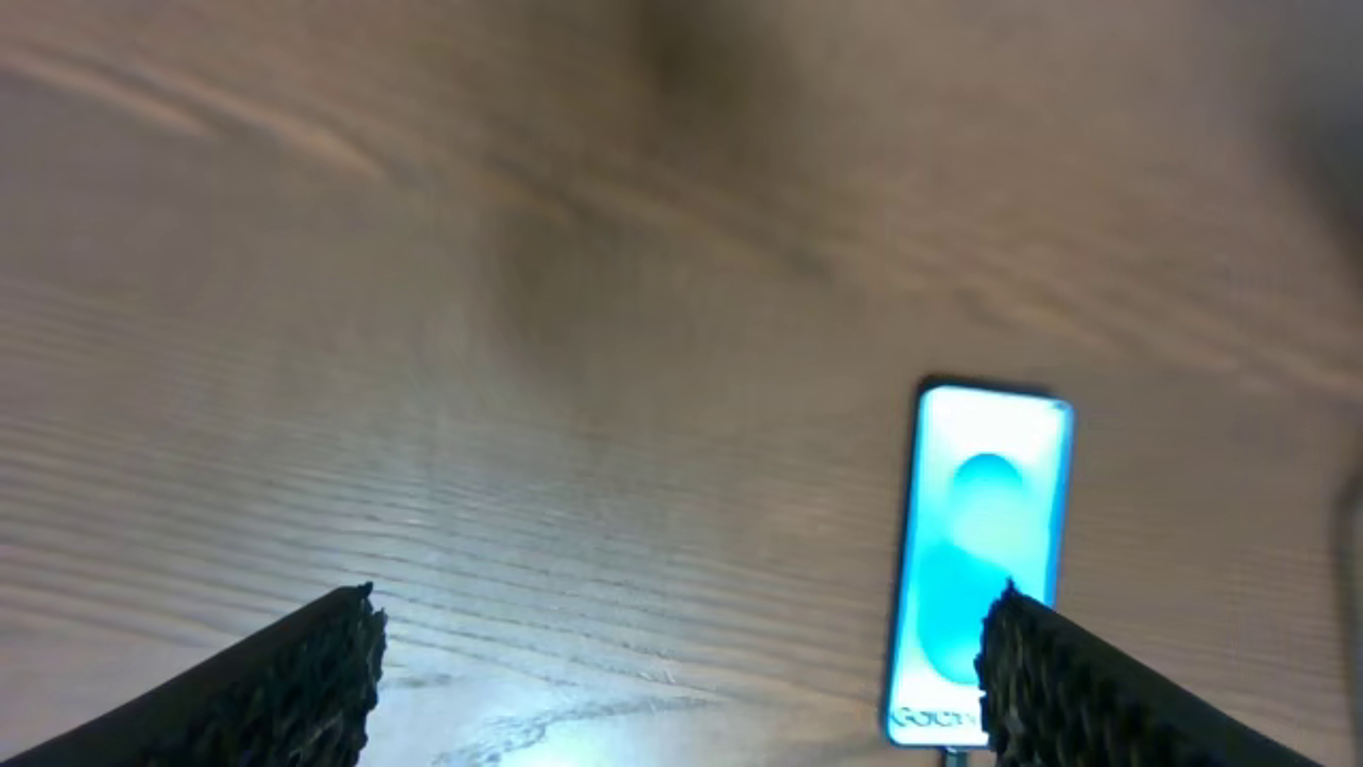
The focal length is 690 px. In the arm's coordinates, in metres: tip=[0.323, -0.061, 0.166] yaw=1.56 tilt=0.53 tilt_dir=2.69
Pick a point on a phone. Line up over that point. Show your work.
Phone: pixel (991, 427)
Where the gripper would land: (572, 477)
Gap right in the picture ~ 0.182 m
Gap up in the picture ~ 0.020 m
Picture right, in the arm's axes = (cos(yaw), sin(yaw)) = (cos(1.56), sin(1.56)) = (0.011, 1.000)
Picture up, in the arm's axes = (-sin(yaw), cos(yaw)) = (-1.000, 0.011)
Move = gap right * picture right + gap up * picture up = 0.182 * (0.011, 1.000) + 0.020 * (-1.000, 0.011) = (-0.018, 0.182) m
Target = tip + move = (0.323, -0.061) + (-0.018, 0.182) = (0.305, 0.121) m
Distance to move = sqrt((-0.018)**2 + 0.182**2) = 0.183 m
Lined up before the move (within 0.02 m)? 0.183 >= 0.02, so no
